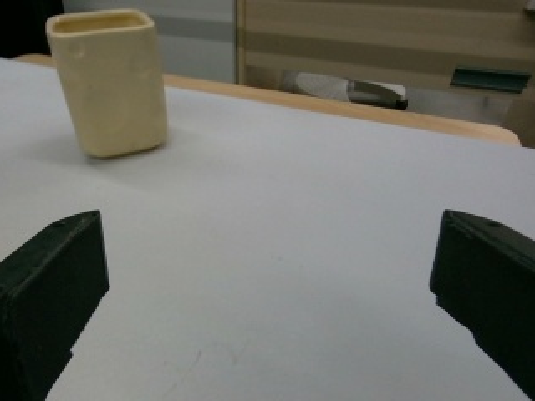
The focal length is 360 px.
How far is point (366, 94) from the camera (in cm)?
189.3
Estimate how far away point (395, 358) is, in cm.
17.7
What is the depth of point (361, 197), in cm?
28.2
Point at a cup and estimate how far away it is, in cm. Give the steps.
Location: (102, 42)
Opposite edges: (63, 89), (160, 75)
Size in the image = sqrt((160 - 63)^2 + (89 - 75)^2) = 98 px
Real size: about 7.7 cm
Depth = focal length * real size / size in the image = 360 * 7.7 / 98 = 28.3 cm
